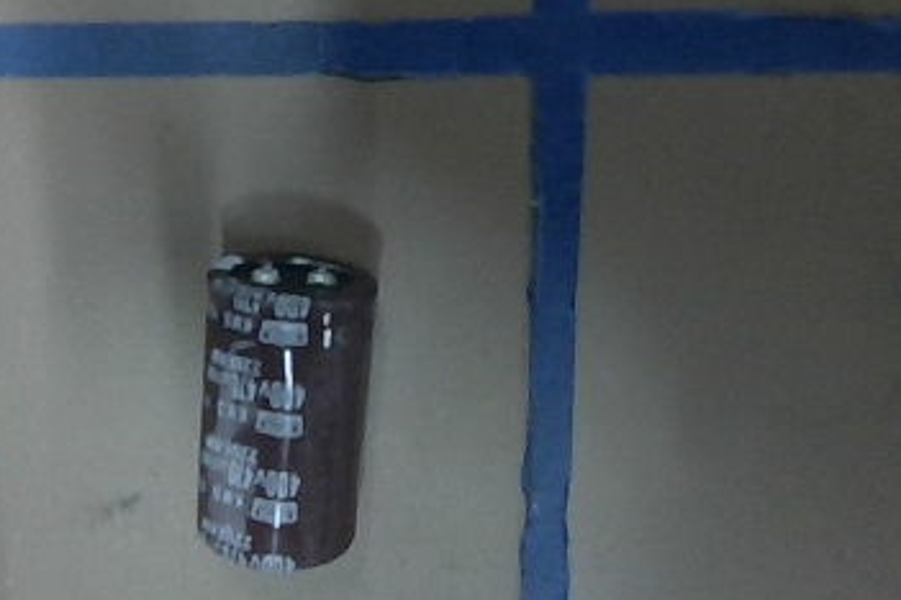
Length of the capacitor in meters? 0.056 m
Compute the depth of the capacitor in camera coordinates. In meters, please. 0.196 m
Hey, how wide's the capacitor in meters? 0.028 m
